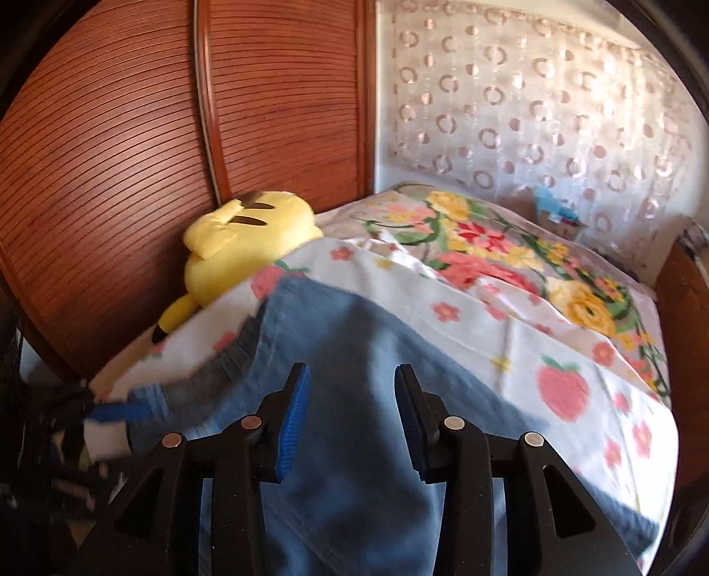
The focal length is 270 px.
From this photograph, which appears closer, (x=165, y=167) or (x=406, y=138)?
(x=165, y=167)

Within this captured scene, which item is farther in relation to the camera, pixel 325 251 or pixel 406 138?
pixel 406 138

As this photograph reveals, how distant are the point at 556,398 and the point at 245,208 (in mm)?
691

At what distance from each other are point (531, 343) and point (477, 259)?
618 millimetres

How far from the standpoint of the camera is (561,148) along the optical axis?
111.4 centimetres

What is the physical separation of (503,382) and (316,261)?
0.904 ft

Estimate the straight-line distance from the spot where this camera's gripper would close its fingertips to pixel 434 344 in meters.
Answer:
0.162

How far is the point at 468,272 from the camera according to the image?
76.9 cm

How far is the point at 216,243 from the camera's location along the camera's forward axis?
0.469m

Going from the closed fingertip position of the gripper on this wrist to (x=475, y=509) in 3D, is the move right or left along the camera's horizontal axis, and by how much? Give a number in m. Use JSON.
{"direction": "right", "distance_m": 0.026}

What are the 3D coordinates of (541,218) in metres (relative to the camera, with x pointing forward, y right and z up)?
(1.293, 1.115, 0.502)

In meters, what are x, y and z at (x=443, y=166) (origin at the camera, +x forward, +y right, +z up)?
(1.706, 0.644, 0.971)

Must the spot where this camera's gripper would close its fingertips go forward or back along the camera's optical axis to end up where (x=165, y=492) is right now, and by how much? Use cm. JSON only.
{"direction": "back", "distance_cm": 8.5}

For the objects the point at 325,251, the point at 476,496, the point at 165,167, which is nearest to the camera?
the point at 476,496

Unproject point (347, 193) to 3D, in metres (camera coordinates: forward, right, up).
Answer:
(1.105, -0.025, 0.464)

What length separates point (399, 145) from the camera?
1803 millimetres

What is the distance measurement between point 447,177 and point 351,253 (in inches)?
68.08

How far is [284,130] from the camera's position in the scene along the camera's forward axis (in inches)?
27.84

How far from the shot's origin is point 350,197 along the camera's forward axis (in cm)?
114.0

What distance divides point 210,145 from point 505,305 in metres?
0.816

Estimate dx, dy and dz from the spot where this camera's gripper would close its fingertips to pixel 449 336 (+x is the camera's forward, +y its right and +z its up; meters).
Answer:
(0.147, 0.100, 0.002)

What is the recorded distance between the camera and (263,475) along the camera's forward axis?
63 mm

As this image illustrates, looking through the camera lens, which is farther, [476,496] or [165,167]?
[165,167]

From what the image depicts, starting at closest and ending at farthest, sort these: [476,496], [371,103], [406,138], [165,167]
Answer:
1. [476,496]
2. [165,167]
3. [371,103]
4. [406,138]

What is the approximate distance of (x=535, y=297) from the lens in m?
0.540

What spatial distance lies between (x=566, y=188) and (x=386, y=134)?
1.363 m

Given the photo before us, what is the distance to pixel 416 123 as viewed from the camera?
161.6 cm
